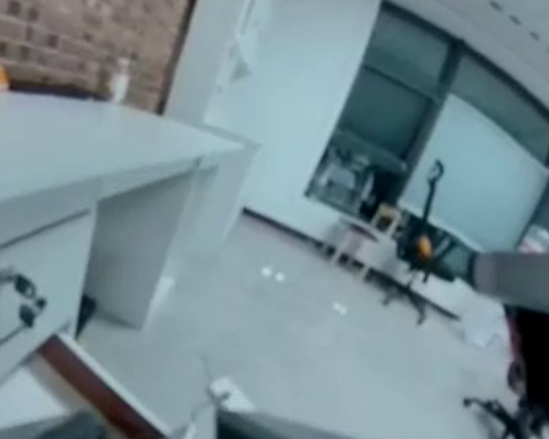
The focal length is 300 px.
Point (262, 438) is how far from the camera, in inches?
Point (262, 438) sits about 2.7 inches away.
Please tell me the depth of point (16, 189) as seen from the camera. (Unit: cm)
That's 12.4 centimetres.
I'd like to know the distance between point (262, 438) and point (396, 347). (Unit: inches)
Approximately 85.3 inches.
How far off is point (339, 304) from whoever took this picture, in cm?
Maybe 205.8 centimetres.
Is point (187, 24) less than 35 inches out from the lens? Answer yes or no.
No
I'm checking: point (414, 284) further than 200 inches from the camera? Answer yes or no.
No
